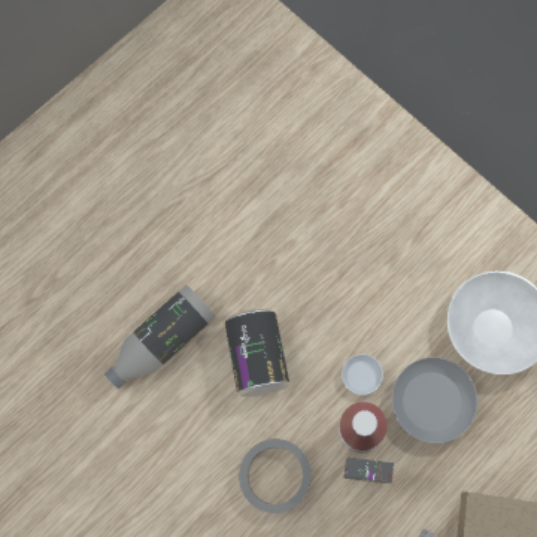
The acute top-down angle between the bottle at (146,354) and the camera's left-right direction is 43 deg.
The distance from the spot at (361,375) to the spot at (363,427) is 17.0cm.
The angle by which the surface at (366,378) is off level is 1 deg.
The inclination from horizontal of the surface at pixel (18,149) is 0 deg.
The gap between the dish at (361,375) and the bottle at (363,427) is 1.9cm.
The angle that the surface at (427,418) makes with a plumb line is 90 deg.
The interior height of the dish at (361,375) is 1.6cm.
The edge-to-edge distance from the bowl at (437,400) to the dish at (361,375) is 2.0cm.
